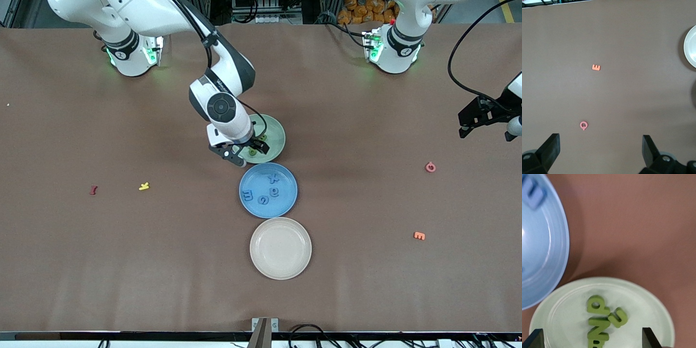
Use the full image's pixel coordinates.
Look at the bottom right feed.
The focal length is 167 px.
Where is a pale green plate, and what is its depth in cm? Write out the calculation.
Position in the image: (647, 308)
Endpoints: (530, 324), (673, 324)
Apparent span = 673 − 530 = 143 px
Actual span ≈ 18.5 cm
Depth = focal length × actual span / apparent span = 167 × 18.5 / 143 = 21.6 cm
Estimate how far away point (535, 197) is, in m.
0.18
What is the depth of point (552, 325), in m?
0.24
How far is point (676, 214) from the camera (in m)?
0.20
